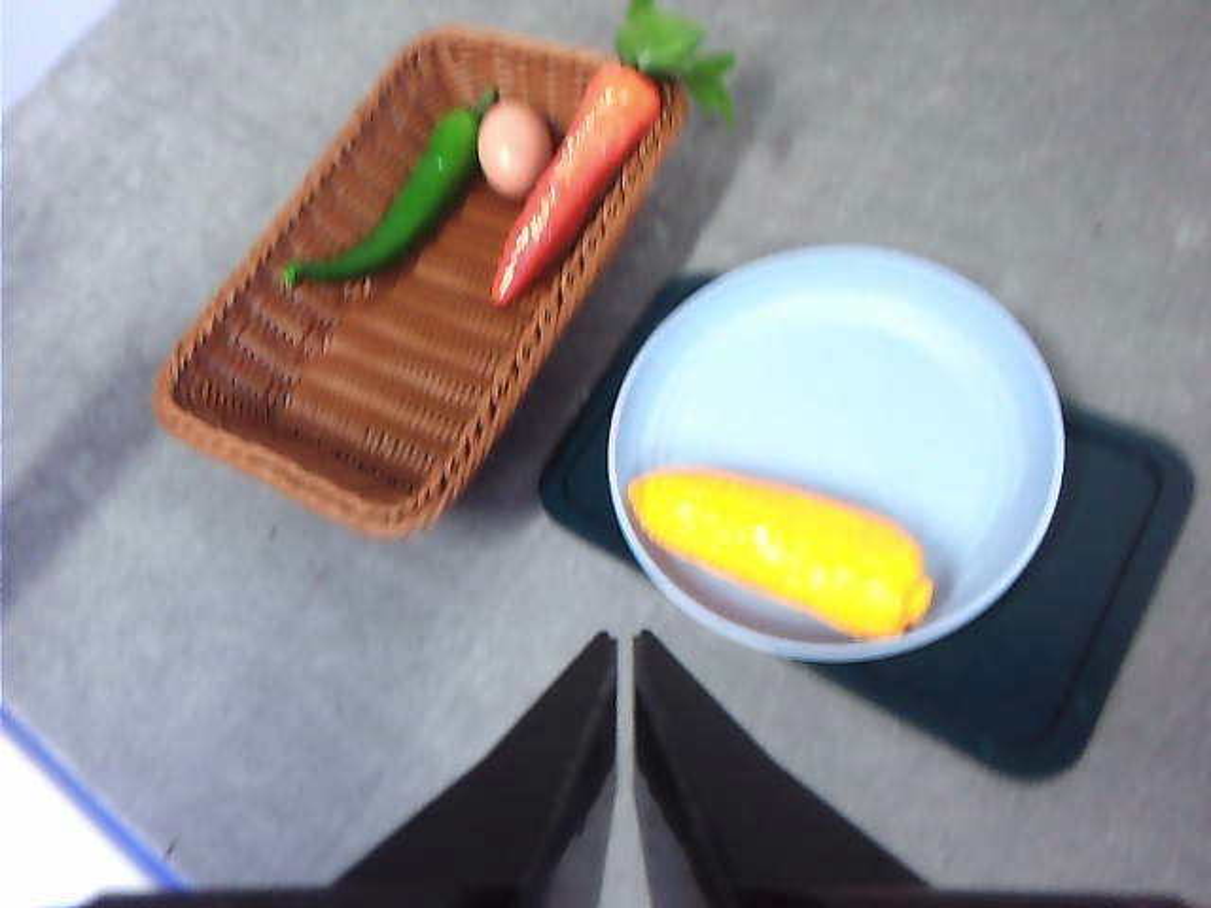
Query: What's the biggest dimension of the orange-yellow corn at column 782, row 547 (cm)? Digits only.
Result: 13.2
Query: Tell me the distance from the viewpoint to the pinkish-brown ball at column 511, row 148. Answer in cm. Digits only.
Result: 49.7
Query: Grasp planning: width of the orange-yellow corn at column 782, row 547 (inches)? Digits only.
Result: 1.9
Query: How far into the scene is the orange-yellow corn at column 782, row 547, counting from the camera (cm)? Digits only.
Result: 35.3
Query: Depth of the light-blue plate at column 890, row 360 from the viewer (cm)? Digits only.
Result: 42.2
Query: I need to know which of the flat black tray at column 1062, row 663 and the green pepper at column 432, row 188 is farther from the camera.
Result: green pepper
